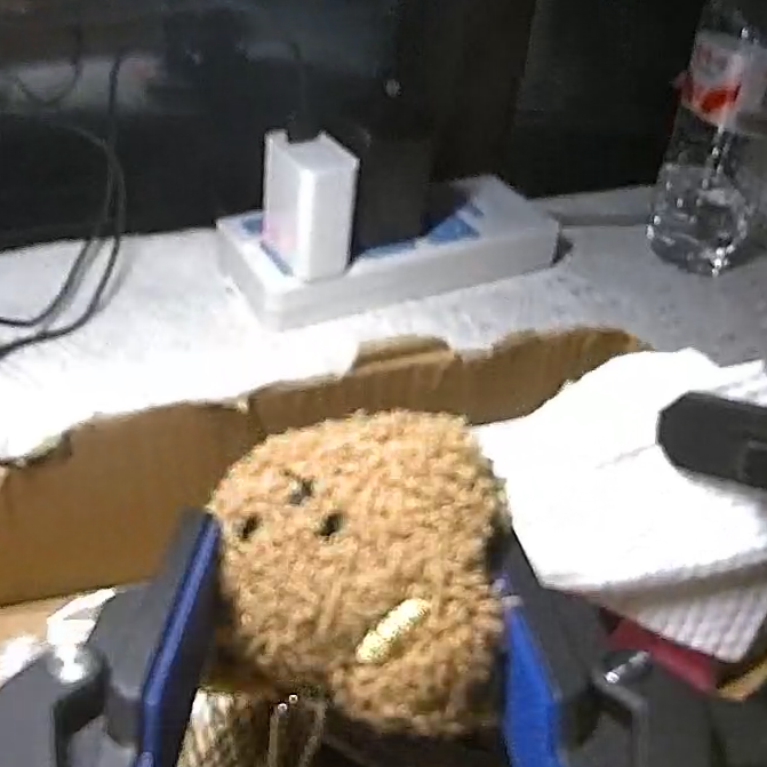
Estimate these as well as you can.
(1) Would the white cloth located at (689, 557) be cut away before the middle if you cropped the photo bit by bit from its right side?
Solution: yes
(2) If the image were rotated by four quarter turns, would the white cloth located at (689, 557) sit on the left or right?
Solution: right
